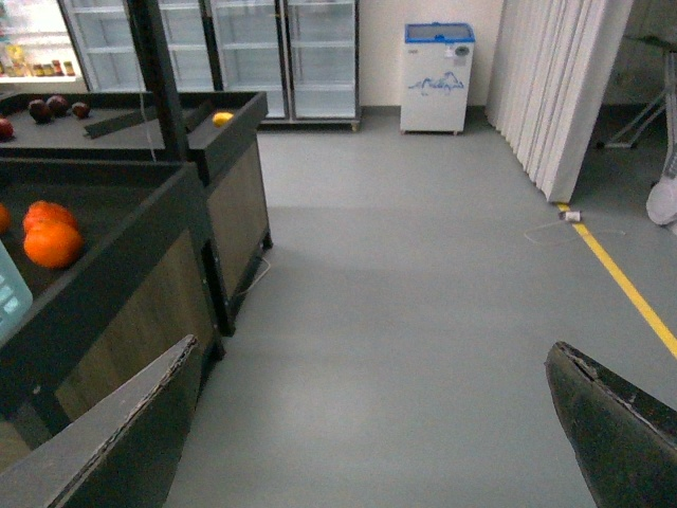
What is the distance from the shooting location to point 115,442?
0.222ft

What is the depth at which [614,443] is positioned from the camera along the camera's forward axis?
0.08 metres

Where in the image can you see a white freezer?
(436, 64)

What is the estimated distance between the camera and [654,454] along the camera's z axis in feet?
0.23

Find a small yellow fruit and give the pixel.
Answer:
[223,119]

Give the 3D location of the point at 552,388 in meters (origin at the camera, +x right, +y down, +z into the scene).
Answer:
(0.051, 0.031, 0.100)

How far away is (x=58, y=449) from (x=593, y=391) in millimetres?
96

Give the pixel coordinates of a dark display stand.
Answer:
(160, 266)

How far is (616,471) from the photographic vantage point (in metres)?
0.08

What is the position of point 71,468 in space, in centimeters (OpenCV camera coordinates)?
(-3.9, 3.1, 6.1)

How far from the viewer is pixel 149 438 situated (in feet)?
0.25

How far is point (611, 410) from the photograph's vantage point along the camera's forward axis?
7.9 centimetres

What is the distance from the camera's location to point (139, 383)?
80 mm

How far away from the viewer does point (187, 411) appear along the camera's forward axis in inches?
3.60

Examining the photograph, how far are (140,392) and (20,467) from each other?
0.02m
